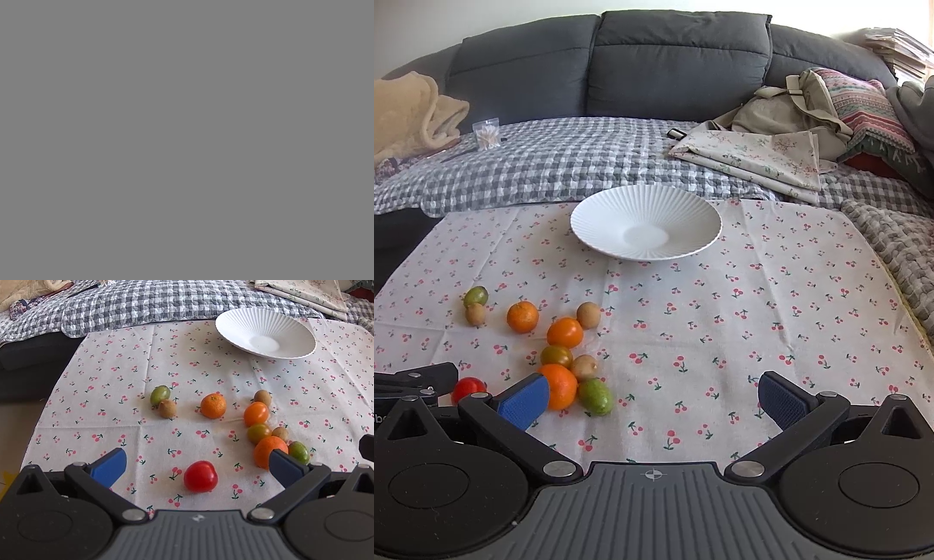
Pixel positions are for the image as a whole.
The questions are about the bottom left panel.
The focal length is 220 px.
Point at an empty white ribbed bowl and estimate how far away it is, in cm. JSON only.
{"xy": [265, 333], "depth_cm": 47.2}
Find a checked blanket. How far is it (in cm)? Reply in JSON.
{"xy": [156, 292], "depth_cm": 53.1}
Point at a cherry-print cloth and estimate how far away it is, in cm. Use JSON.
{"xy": [171, 365], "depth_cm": 40.7}
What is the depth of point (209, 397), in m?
0.31
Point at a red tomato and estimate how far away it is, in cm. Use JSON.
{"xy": [200, 477], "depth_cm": 22.9}
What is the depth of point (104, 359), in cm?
42.9
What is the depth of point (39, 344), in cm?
52.8
